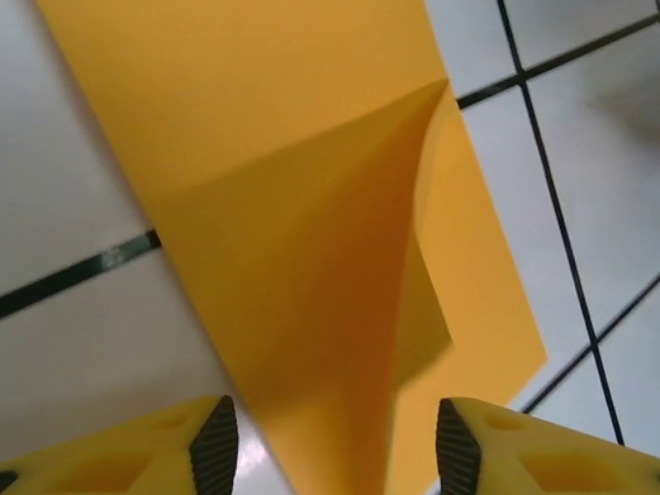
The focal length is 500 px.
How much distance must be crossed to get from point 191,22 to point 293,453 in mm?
100

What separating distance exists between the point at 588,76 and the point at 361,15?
0.333 ft

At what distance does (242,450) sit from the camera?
0.371 feet

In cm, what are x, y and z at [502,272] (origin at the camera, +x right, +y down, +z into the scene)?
(5.4, 0.8, 15.7)

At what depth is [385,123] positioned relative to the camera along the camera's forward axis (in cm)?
13.2

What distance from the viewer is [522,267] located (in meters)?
0.162

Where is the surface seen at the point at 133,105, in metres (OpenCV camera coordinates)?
(-0.039, -0.028, 0.098)

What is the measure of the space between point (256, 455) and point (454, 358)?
63mm

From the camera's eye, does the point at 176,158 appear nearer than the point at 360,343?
Yes

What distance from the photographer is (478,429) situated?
7.6 centimetres

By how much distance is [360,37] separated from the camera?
0.416 feet

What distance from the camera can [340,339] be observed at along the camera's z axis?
0.126 meters

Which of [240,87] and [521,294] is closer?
[240,87]

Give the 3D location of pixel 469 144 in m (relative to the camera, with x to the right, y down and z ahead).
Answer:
(0.041, -0.031, 0.148)

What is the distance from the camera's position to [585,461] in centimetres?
6.9

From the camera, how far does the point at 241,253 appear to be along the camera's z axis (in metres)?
0.111

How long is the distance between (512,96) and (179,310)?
0.397ft

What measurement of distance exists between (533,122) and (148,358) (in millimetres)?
137

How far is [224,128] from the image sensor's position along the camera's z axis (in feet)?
0.355

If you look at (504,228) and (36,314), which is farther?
(504,228)

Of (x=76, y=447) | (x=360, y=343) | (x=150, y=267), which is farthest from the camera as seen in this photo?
(x=360, y=343)

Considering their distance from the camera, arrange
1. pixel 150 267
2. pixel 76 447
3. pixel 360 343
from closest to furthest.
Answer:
pixel 76 447 → pixel 150 267 → pixel 360 343
